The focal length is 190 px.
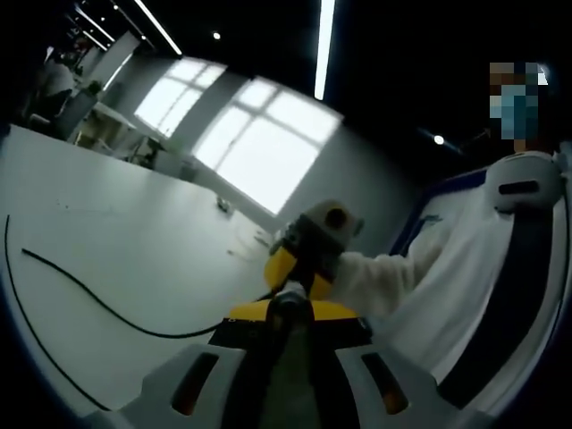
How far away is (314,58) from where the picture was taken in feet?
6.156

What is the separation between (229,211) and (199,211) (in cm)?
48.7

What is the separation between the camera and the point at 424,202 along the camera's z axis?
84.38 inches

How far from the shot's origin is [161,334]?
0.824ft

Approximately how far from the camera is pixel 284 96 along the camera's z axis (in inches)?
98.54

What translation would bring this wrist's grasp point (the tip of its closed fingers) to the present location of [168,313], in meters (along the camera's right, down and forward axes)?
(-0.270, 0.157, 0.202)

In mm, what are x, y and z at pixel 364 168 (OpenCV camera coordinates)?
(1039, -655, 2411)

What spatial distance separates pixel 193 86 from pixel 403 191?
12.993ft

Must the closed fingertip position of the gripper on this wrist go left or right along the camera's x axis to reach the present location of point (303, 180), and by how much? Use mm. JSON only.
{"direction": "right", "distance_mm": 190}

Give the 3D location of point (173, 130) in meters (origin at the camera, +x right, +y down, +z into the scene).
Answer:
(-1.959, -1.451, 2.564)

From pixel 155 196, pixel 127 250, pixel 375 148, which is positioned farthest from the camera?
pixel 375 148

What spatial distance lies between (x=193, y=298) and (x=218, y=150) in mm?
2599

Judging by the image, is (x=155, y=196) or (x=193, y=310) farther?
(x=155, y=196)

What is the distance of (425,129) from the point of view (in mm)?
1813

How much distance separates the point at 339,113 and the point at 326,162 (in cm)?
82.9

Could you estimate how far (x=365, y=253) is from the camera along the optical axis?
240.8cm

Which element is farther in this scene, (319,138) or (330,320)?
(319,138)

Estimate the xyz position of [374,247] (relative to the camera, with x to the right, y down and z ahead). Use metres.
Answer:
(1.172, 0.427, 2.398)

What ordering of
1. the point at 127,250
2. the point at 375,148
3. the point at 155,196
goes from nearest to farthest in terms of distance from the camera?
the point at 127,250 < the point at 155,196 < the point at 375,148

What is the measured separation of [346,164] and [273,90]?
1645mm

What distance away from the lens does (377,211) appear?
2395 mm

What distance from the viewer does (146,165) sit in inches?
93.38

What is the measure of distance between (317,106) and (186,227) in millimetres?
2542

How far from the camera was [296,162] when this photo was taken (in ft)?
8.244

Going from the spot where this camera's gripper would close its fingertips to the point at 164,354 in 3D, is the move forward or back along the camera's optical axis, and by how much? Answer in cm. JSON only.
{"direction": "forward", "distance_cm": 10.0}

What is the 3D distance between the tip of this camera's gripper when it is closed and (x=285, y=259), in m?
0.059
